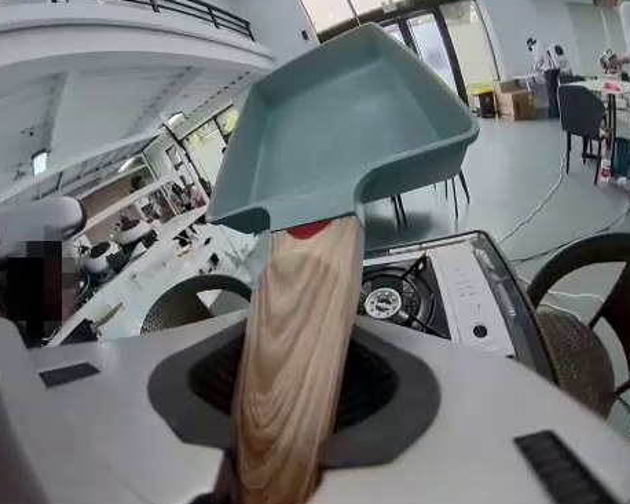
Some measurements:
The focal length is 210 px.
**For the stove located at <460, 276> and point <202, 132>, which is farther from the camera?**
point <202, 132>

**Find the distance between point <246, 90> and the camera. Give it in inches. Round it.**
145 inches

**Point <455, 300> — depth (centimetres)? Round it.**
33 centimetres

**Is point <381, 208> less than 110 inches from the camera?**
yes

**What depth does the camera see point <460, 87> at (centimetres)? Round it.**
288 centimetres

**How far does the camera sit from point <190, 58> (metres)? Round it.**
1.50 metres

